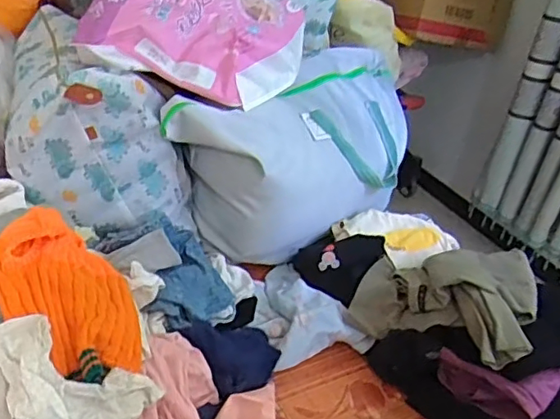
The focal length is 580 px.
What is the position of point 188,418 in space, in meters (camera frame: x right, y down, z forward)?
(-0.129, 0.294, 0.809)

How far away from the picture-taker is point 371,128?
51.97 inches

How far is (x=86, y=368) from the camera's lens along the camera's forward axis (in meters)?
0.743

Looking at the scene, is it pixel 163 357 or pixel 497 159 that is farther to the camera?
pixel 497 159

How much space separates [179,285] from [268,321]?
23.0 cm

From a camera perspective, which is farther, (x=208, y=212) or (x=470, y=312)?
(x=208, y=212)

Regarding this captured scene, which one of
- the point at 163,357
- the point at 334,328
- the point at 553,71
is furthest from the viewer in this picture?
the point at 553,71

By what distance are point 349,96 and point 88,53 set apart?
58.0 cm

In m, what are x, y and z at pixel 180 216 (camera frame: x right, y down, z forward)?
(-0.203, 0.014, 1.182)

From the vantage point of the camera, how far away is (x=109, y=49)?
3.567ft

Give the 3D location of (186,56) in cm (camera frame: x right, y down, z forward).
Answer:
(-18.5, -30.2, 114.0)

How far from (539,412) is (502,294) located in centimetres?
18.8

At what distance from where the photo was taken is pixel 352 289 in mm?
1112

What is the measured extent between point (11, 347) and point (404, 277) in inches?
27.52

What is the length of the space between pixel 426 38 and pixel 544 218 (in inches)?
28.73

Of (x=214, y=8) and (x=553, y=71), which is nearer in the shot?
(x=214, y=8)

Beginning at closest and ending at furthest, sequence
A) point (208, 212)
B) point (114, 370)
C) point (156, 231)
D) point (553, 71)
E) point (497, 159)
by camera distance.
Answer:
point (114, 370) < point (156, 231) < point (208, 212) < point (553, 71) < point (497, 159)

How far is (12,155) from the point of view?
980 millimetres

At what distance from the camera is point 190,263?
1016 millimetres

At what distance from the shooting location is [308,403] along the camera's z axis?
0.992 meters

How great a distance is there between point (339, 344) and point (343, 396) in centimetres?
11.9

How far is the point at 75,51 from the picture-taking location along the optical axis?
111.2 centimetres

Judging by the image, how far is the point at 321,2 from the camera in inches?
58.39
